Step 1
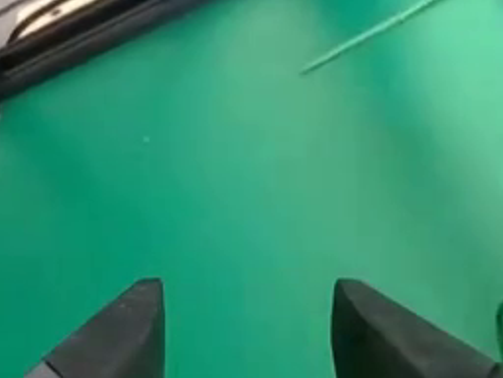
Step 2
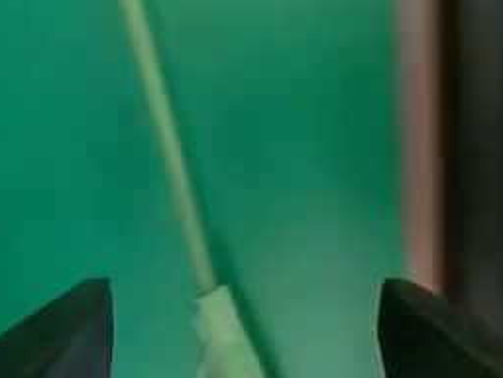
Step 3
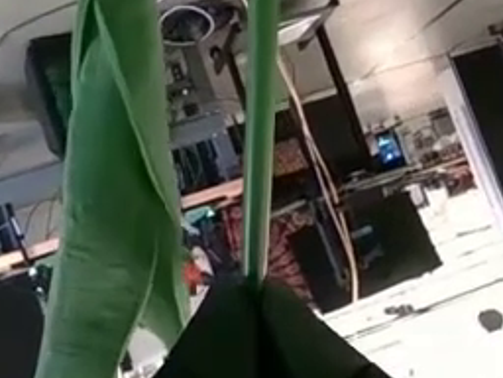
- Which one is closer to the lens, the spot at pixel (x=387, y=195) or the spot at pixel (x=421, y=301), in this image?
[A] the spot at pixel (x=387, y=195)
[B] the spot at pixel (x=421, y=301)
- [A] the spot at pixel (x=387, y=195)
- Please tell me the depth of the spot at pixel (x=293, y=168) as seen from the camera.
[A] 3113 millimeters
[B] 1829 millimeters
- [A] 3113 millimeters
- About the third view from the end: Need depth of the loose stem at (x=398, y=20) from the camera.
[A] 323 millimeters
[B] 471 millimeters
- [B] 471 millimeters
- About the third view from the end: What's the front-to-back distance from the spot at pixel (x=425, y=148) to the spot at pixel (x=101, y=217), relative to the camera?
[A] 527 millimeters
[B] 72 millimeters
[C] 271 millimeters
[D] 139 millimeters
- [B] 72 millimeters
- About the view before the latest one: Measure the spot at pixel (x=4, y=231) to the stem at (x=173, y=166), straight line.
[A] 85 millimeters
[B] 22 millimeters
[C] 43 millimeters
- [C] 43 millimeters
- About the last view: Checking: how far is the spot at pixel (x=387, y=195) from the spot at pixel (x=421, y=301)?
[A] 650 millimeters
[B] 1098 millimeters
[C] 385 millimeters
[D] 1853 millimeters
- [D] 1853 millimeters
